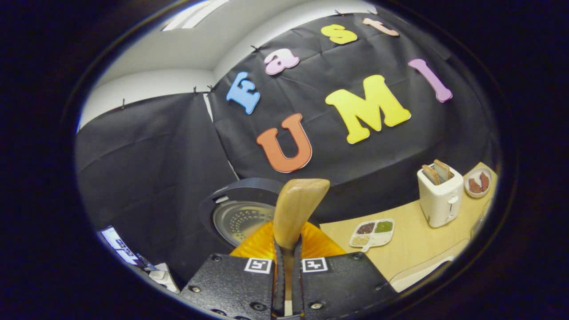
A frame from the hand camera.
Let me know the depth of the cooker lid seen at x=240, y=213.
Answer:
Depth: 198mm.
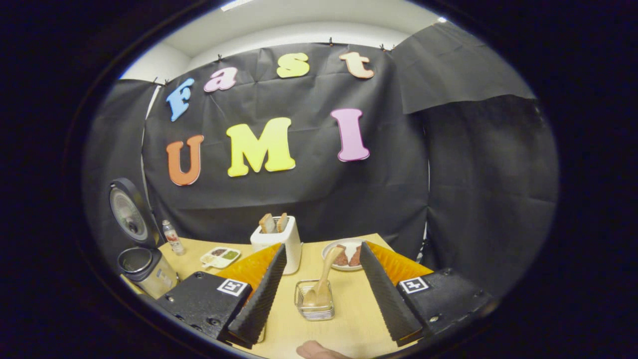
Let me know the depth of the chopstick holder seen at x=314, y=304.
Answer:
Depth: 221mm.
